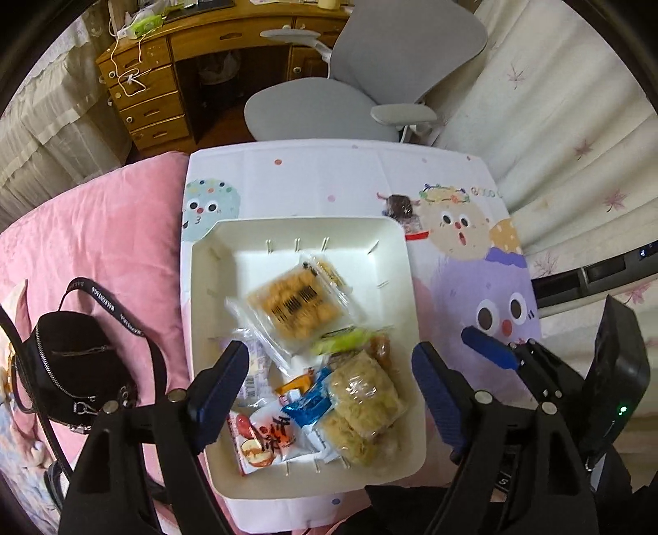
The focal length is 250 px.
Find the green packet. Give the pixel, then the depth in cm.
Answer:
(344, 340), 29.4 cm

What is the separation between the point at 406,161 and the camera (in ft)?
1.471

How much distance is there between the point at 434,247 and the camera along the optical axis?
40.5 centimetres

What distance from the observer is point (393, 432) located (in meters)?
0.282

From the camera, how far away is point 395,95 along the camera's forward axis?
2.010 ft

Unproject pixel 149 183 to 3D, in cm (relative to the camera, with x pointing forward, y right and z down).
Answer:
(46.2, -42.4, -22.8)

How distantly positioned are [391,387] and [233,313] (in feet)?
0.720

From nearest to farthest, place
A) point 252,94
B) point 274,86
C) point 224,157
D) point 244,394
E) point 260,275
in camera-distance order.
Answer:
point 244,394
point 260,275
point 224,157
point 274,86
point 252,94

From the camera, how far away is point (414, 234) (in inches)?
15.86

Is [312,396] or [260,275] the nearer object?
[312,396]

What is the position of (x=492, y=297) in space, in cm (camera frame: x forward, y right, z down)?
(40.4, 30.9, 3.4)

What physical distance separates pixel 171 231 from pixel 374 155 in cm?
44.7

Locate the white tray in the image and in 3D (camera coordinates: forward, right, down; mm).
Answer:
(401, 264), at (299, 89, -19)

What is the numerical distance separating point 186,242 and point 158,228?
20.0 centimetres

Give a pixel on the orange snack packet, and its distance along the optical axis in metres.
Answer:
(297, 303), 0.287 metres

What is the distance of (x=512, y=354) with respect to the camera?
161mm

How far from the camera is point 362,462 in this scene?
0.245 m

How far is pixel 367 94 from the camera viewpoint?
2.528 ft

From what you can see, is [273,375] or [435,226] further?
[435,226]

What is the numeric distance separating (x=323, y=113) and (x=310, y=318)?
71.9cm
